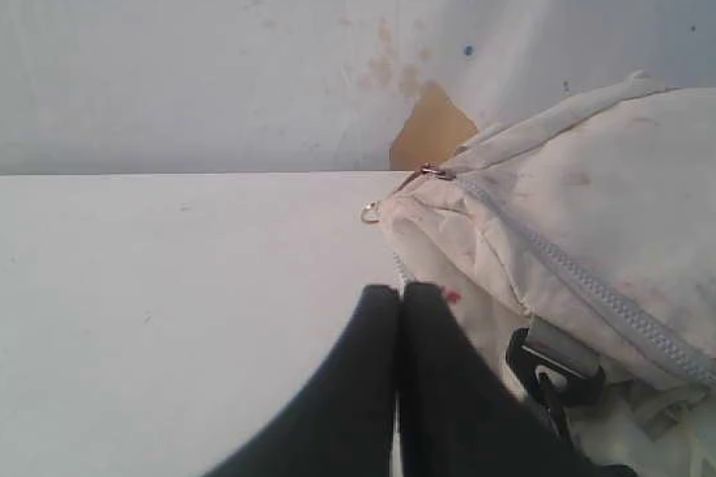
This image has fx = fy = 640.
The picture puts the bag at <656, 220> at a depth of 38.4 centimetres.
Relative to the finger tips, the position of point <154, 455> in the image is lower.
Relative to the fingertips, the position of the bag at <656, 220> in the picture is higher.
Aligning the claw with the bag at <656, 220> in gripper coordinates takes 15.6 centimetres to the right and 10.1 centimetres down.
